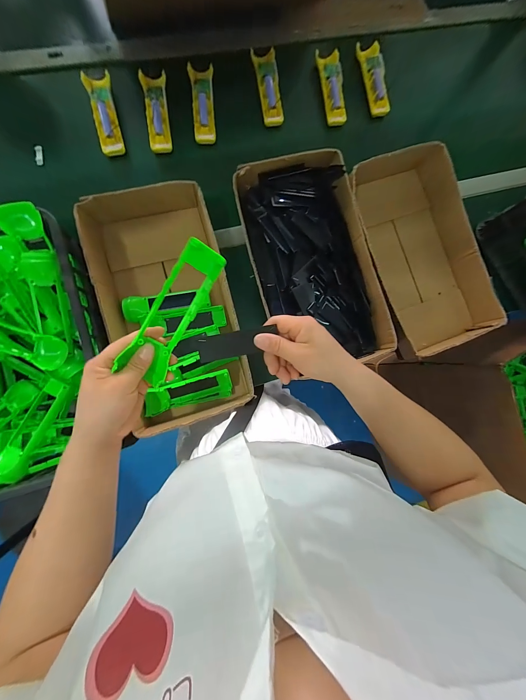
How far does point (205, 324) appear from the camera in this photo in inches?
21.88

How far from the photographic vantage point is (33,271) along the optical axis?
426mm

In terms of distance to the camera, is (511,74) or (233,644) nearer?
(233,644)

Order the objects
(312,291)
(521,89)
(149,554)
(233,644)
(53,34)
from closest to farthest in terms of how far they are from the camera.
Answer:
1. (233,644)
2. (149,554)
3. (312,291)
4. (53,34)
5. (521,89)

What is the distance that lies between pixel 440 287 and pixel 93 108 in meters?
0.838

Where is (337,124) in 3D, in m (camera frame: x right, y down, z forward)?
(0.177, -0.537, 0.641)

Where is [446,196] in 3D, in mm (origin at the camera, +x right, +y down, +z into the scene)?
(406, -339, 595)

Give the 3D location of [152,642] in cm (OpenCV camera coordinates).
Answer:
(-6.9, 18.1, 16.7)

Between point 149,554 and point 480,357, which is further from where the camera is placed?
point 480,357

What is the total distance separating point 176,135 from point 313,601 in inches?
31.06

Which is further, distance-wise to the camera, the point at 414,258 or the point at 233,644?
the point at 414,258

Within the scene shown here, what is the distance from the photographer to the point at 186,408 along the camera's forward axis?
1.809ft

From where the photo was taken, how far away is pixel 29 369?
0.461 meters

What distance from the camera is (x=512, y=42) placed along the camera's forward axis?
81.8 cm

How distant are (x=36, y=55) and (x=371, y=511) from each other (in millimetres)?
1001

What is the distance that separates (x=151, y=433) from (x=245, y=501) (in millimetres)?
272

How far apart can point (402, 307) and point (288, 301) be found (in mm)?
313

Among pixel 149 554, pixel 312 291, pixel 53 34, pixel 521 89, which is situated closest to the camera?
pixel 149 554

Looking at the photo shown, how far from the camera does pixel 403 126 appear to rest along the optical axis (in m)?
1.004

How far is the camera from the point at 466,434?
71.8cm

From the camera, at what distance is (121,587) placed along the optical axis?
19.9 centimetres

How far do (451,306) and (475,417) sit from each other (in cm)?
29.7

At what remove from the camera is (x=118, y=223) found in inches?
19.99
